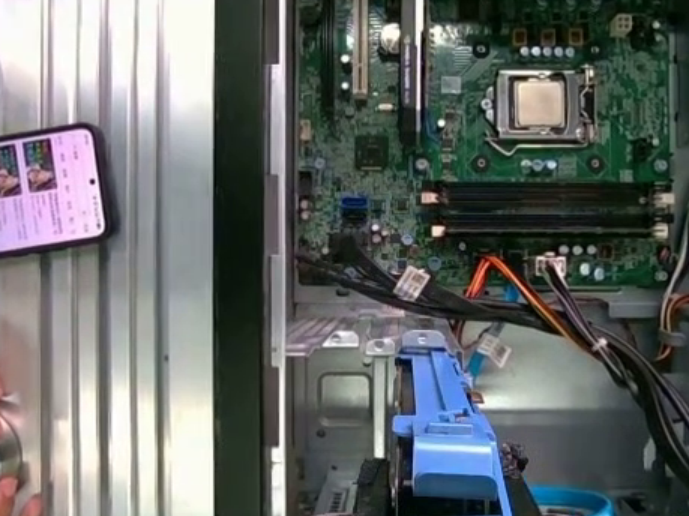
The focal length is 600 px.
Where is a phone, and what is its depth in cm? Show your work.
Pixel: (11, 195)
Opposite edges: (4, 136), (23, 253)
Apparent size = √((23 − 4)² + (253 − 136)²) = 119 px
Physical size ≈ 7.9 cm
Depth = focal length × physical size / apparent size = 600 × 7.9 / 119 = 39.8 cm
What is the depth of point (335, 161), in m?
0.385
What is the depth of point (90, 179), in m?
0.388
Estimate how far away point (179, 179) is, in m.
0.403
